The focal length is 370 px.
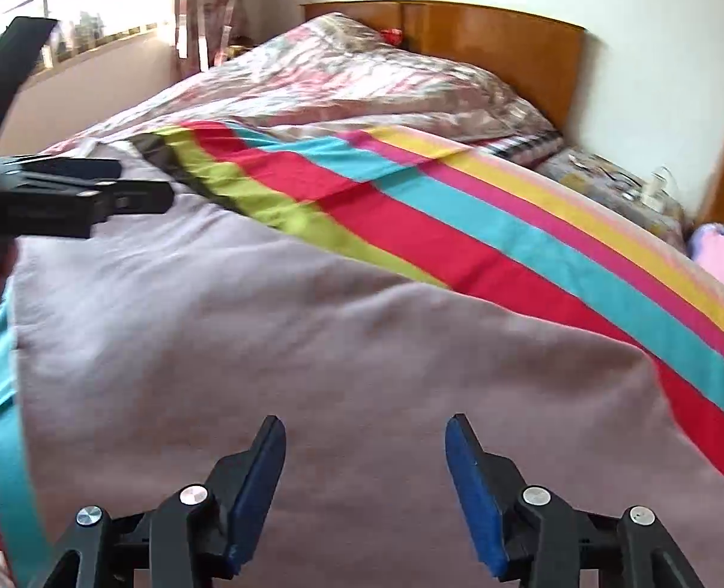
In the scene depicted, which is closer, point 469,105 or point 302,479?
point 302,479

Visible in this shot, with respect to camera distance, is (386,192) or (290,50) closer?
(386,192)

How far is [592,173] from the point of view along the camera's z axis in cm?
99.1

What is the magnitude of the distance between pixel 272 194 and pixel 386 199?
104 mm

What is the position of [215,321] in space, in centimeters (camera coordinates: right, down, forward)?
(-8.2, 1.4, 19.6)

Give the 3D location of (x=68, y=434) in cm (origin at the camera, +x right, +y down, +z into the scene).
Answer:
(-16.1, 7.1, 14.4)

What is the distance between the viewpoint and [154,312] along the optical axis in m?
0.200

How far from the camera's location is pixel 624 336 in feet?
0.690

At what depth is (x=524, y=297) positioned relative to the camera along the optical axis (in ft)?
0.772

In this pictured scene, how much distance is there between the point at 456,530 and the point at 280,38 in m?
1.902

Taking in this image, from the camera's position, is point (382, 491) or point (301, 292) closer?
point (382, 491)

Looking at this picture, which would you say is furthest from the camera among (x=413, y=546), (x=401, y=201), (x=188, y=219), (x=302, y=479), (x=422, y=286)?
(x=401, y=201)

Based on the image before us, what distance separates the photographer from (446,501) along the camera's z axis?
0.449 feet

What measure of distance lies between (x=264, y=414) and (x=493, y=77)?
1449 millimetres

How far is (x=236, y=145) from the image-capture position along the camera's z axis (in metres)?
0.465

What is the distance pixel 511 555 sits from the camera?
0.183ft

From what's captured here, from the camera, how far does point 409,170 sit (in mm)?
370

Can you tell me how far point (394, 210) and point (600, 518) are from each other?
0.278 meters

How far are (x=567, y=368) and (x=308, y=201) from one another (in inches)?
9.31

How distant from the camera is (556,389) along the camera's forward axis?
0.541ft

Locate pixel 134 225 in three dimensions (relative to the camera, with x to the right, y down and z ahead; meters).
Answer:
(-0.200, -0.066, 0.281)

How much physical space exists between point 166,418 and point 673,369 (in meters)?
0.317

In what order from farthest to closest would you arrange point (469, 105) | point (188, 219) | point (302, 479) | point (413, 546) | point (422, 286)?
point (469, 105) > point (188, 219) > point (422, 286) > point (302, 479) > point (413, 546)
